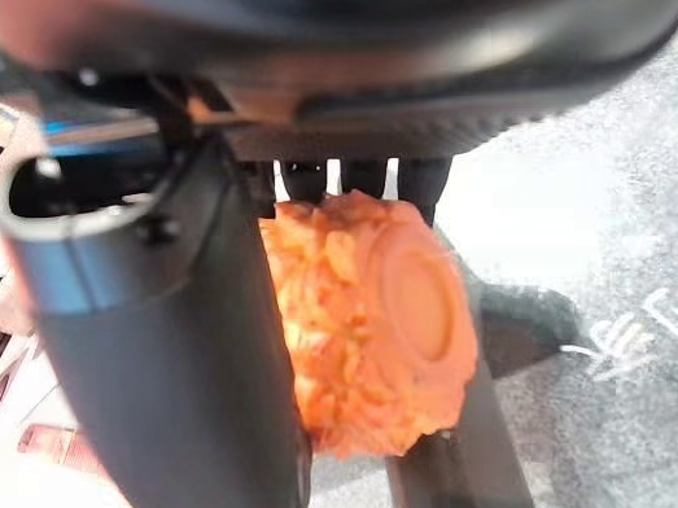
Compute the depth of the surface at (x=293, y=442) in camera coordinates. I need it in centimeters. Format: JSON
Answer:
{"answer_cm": 7.9}
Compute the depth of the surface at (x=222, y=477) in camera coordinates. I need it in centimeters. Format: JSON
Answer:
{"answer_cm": 6.3}
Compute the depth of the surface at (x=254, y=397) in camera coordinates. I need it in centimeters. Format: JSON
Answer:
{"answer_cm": 6.3}
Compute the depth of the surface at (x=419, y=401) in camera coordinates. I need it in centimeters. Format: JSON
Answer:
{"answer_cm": 10.3}
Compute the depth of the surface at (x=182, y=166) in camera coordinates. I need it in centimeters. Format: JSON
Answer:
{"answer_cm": 5.0}
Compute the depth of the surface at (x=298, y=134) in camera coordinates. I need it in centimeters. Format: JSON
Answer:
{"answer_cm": 6.8}
